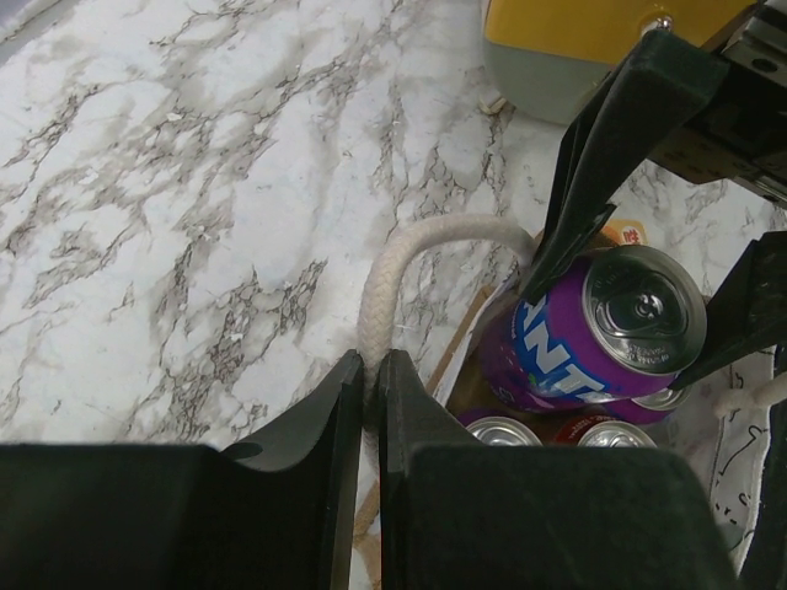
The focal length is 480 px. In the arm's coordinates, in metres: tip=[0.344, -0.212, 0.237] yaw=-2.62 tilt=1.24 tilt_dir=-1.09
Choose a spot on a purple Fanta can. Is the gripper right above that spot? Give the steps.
Purple Fanta can: pixel (619, 326)
Going straight down, the gripper lands at: (374, 361)
Error right in the picture ≈ 0.097 m
Error up in the picture ≈ 0.022 m
Picture right, in the arm's axes = (cos(yaw), sin(yaw)) = (cos(-2.62), sin(-2.62)) = (-0.867, -0.498)
Picture up, in the arm's axes = (-sin(yaw), cos(yaw)) = (0.498, -0.867)
Move = error right × picture right + error up × picture up = 0.097 × (-0.867, -0.498) + 0.022 × (0.498, -0.867) = (-0.073, -0.067) m
Goal = tip + move = (0.344, -0.212) + (-0.073, -0.067) = (0.271, -0.279) m
Length of the move = √((-0.073)² + (-0.067)²) = 0.099 m
Lined up (within 0.02 m)? 0.099 ≥ 0.02, so no
